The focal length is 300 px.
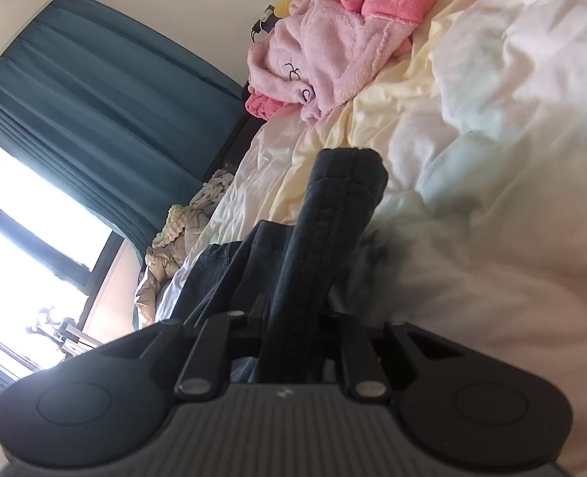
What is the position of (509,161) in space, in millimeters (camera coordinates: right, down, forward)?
(107, -37, 115)

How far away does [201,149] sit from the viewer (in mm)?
1639

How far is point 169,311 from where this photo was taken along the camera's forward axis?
0.505 meters

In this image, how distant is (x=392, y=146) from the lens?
219 mm

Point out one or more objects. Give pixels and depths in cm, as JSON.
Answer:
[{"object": "bedding", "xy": [488, 142], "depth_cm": 13.2}, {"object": "curtain", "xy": [103, 110], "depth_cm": 134.0}]

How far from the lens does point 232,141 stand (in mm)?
1676

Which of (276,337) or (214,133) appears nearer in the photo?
(276,337)

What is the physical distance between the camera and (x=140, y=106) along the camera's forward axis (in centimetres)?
144.9

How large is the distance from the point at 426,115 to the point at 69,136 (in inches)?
69.84

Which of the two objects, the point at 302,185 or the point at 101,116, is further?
the point at 101,116

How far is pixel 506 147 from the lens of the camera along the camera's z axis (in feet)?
0.387

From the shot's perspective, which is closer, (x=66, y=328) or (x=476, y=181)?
(x=476, y=181)

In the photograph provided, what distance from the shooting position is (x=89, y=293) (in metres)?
1.468

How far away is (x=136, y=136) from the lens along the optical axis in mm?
1423

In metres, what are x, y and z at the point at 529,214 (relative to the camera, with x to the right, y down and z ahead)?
(0.101, -0.010, 0.097)

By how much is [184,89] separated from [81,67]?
71.6cm

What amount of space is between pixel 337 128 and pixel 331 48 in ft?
0.378

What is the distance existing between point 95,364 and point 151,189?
5.388 ft
